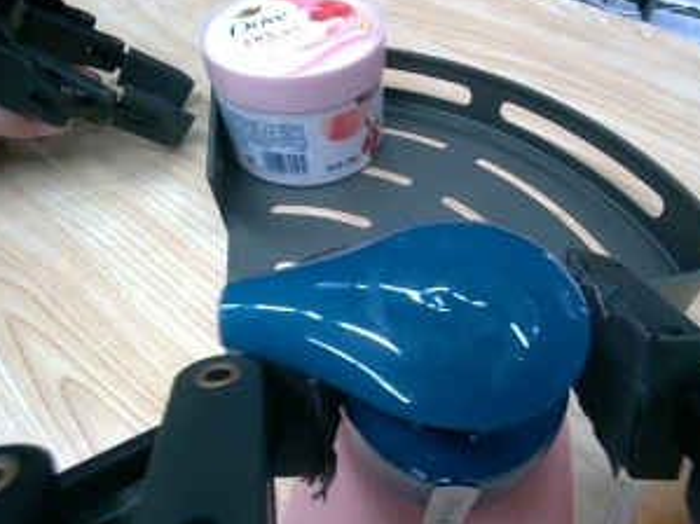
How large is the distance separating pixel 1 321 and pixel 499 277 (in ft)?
0.84

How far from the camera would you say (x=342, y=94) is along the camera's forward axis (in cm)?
25.3

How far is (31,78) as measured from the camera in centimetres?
25.9

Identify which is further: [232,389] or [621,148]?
[621,148]

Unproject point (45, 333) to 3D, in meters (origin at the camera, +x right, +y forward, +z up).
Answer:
(-0.137, 0.247, -0.033)

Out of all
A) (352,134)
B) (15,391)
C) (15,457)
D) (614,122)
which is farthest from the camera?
(614,122)

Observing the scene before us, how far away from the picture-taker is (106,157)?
1.068ft

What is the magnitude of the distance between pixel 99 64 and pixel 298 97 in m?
0.15

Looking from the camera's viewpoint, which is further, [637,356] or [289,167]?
[289,167]

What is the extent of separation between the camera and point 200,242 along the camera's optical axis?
27.7 centimetres

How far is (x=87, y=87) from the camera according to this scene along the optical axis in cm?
26.9

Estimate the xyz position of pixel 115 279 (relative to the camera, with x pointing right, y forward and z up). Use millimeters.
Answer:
(-114, 265, -9)

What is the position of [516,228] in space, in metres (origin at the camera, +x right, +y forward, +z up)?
(0.090, 0.267, 0.018)

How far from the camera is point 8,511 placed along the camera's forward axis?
54 millimetres

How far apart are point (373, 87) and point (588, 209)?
0.14 metres

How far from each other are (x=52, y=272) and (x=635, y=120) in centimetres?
35.6

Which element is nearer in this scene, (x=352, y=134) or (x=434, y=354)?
(x=434, y=354)

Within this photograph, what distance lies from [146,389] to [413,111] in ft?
0.75

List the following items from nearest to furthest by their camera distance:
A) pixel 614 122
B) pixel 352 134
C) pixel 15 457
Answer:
pixel 15 457 < pixel 352 134 < pixel 614 122

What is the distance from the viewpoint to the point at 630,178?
0.926 ft

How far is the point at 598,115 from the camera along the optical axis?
0.33 m

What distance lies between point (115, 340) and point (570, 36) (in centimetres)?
38.7

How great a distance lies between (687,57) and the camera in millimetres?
366
